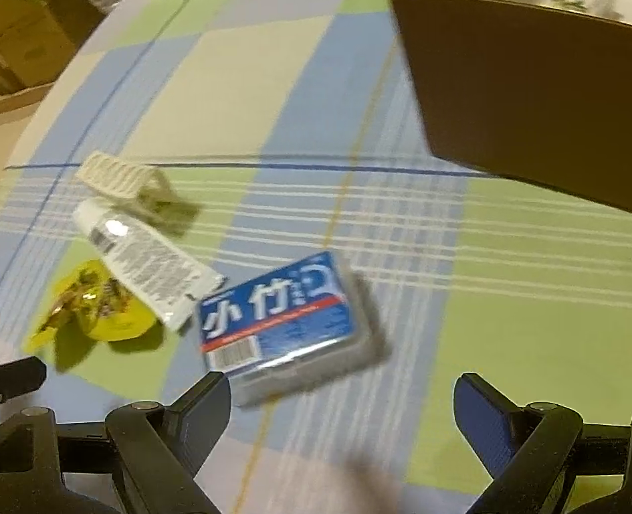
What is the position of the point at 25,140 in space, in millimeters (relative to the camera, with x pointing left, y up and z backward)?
(335, 133, -494)

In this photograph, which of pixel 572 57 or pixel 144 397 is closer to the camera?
pixel 572 57

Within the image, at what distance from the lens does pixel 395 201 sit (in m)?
0.290

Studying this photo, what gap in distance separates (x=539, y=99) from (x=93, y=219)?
0.966 ft

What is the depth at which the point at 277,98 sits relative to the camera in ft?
1.223

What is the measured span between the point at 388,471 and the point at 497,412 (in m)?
0.129

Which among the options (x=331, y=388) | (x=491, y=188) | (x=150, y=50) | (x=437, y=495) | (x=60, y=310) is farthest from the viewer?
(x=150, y=50)

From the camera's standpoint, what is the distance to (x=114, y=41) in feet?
1.764

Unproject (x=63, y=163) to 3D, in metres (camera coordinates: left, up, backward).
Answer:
(0.245, 0.090, -0.436)

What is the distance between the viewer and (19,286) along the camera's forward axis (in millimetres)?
368

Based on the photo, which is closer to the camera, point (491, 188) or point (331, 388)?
point (331, 388)

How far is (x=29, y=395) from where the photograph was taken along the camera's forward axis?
0.995ft

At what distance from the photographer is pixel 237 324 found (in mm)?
243

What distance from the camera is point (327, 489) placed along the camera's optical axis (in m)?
0.216

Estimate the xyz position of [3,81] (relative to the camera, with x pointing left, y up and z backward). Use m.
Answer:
(0.950, 0.525, -1.229)

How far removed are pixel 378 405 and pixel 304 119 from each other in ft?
0.693

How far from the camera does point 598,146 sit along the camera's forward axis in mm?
211

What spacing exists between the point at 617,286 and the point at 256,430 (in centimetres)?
19.8

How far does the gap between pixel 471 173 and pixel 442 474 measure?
0.171 meters

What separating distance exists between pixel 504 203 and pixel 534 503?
0.228 m

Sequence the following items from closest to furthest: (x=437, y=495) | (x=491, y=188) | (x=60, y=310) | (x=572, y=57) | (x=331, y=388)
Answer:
1. (x=572, y=57)
2. (x=437, y=495)
3. (x=331, y=388)
4. (x=491, y=188)
5. (x=60, y=310)

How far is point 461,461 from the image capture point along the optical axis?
0.668ft
